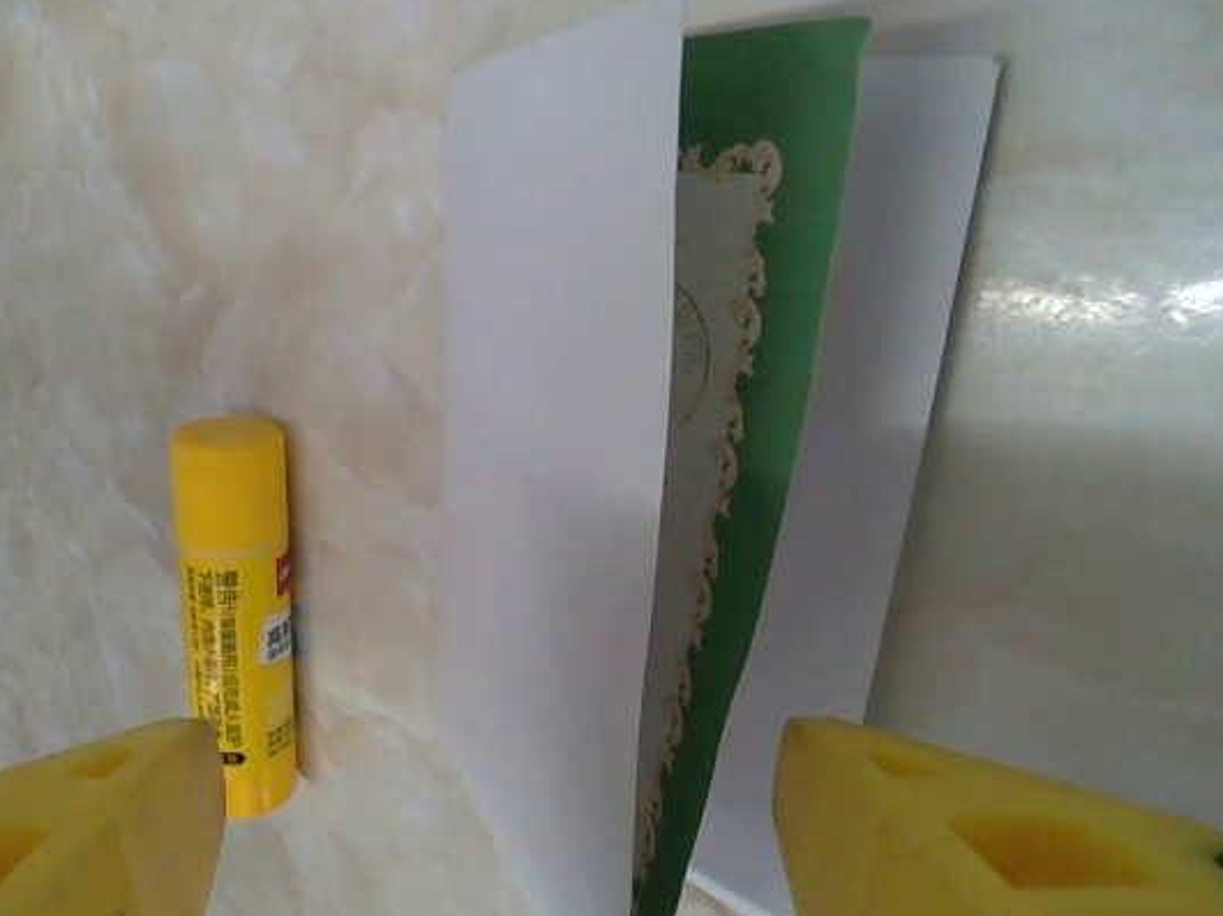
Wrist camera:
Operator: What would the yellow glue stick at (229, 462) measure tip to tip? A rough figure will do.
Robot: ~0.10m
